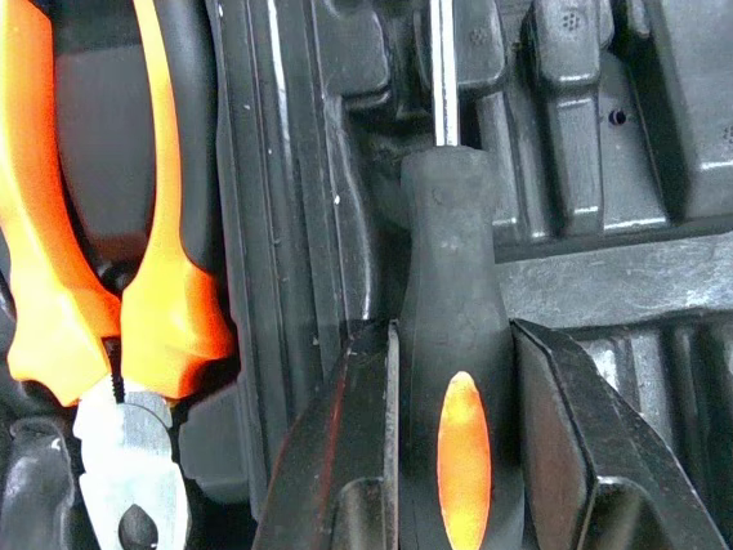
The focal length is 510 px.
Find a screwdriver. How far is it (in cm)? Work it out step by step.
Position in the image: (451, 388)
Endpoints: (403, 304), (502, 304)
Size in the image = 502 - 403 = 99 px
True size: about 1.7 cm
Depth = focal length * true size / size in the image = 510 * 1.7 / 99 = 8.8 cm
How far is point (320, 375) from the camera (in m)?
0.096
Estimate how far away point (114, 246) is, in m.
0.109
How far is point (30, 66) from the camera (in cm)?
10.7
